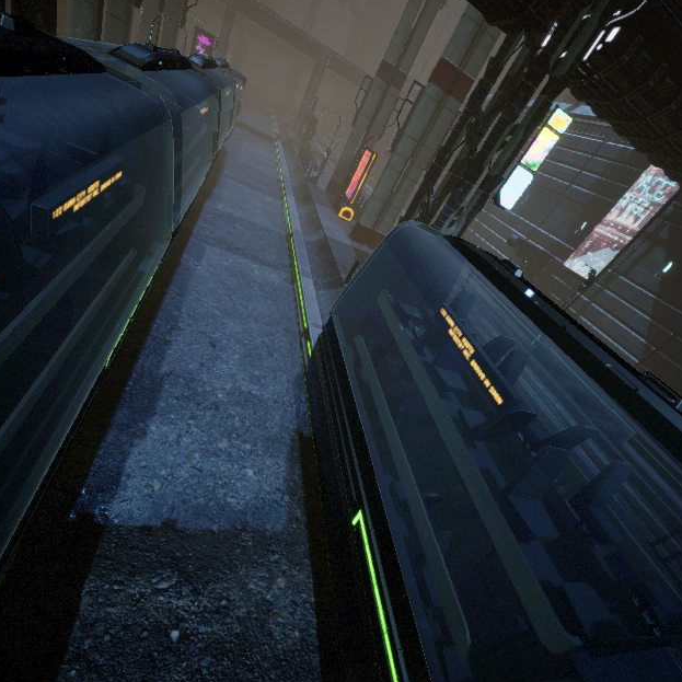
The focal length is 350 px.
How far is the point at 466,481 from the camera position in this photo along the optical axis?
398 cm

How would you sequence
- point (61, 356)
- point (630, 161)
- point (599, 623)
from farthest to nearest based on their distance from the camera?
1. point (630, 161)
2. point (61, 356)
3. point (599, 623)

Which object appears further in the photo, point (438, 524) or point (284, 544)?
point (284, 544)

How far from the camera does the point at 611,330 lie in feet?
63.2

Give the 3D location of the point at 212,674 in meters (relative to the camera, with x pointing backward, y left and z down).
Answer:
(-5.12, 1.89, 4.93)

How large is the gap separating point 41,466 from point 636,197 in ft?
89.8

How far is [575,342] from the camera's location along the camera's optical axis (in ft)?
13.7

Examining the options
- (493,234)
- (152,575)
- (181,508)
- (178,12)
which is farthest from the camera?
(493,234)

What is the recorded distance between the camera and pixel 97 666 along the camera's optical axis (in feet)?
15.3

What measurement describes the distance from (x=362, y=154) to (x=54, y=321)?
25196mm

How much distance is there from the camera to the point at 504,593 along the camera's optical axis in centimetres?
500

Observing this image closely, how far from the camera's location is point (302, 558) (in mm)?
6987

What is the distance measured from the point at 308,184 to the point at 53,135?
1033 inches

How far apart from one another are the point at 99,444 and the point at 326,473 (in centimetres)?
455

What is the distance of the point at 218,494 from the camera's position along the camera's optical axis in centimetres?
722

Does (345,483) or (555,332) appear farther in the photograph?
(345,483)

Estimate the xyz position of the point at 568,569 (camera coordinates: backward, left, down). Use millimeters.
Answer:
(-4020, -2612, 2625)

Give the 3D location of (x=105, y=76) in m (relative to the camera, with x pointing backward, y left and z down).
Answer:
(-5.83, 3.92, -4.41)

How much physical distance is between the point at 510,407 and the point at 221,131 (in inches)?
900

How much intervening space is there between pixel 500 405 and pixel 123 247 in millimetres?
7907

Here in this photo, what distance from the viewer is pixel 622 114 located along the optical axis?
1231cm

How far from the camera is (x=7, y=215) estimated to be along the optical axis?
2.84 metres

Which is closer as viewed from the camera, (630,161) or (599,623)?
(599,623)
